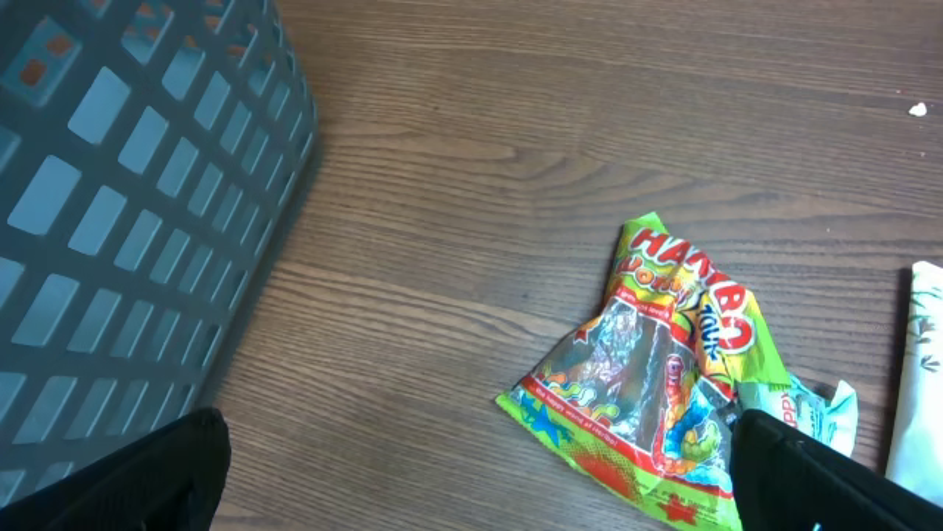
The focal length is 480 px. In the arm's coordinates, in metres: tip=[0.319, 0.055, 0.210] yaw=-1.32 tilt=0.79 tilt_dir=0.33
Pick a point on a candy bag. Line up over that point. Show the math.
Candy bag: pixel (624, 400)
Spot straight below the gripper: (499, 435)
Offset right in the image ≈ 0.070 m
Offset up in the image ≈ 0.019 m
Image right, in the arm's axes = (cos(yaw), sin(yaw)) = (cos(-1.32), sin(-1.32)) = (0.248, -0.969)
Image up, in the arm's axes = (-sin(yaw), cos(yaw)) = (0.969, 0.248)
Move = offset right · image right + offset up · image up = 0.070 · (0.248, -0.969) + 0.019 · (0.969, 0.248) = (0.036, -0.063) m
New position = tip + move = (0.319, 0.055) + (0.036, -0.063) = (0.355, -0.008) m
Length of the move = √(0.036² + (-0.063)²) = 0.073 m
Lined up before moving (within 0.02 m)? 0.073 ≥ 0.02, so no
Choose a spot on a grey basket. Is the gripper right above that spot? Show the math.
Grey basket: pixel (158, 118)
Spot straight below the gripper: (499, 435)
Offset right in the image ≈ -0.137 m
Offset up in the image ≈ 0.123 m
Image right, in the arm's axes = (cos(yaw), sin(yaw)) = (cos(-1.32), sin(-1.32)) = (0.248, -0.969)
Image up, in the arm's axes = (-sin(yaw), cos(yaw)) = (0.969, 0.248)
Move = offset right · image right + offset up · image up = -0.137 · (0.248, -0.969) + 0.123 · (0.969, 0.248) = (0.085, 0.163) m
New position = tip + move = (0.319, 0.055) + (0.085, 0.163) = (0.404, 0.218) m
Length of the move = √(0.085² + 0.163²) = 0.184 m
Lined up (within 0.02 m)? 0.184 ≥ 0.02, so no
